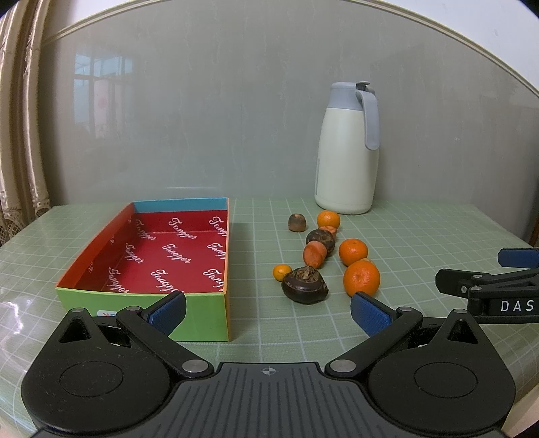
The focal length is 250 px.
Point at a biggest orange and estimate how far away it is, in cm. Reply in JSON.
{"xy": [362, 276], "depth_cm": 25.6}
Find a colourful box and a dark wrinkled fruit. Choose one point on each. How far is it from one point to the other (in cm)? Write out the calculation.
Colourful box: at (158, 248), depth ≈ 35.4 cm
Dark wrinkled fruit: at (304, 285), depth ≈ 25.7 cm
Offset across the image ≈ 20.6 cm
Depth offset = 35.4 - 25.7 = 9.7 cm
Distance = √(offset across the image² + depth offset²) = √(20.6² + 9.7²) = 22.8 cm
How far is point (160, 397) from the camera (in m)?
0.045
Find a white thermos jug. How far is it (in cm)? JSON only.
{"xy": [347, 167], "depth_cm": 46.0}
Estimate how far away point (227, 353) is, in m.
0.201
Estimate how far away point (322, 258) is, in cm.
32.3
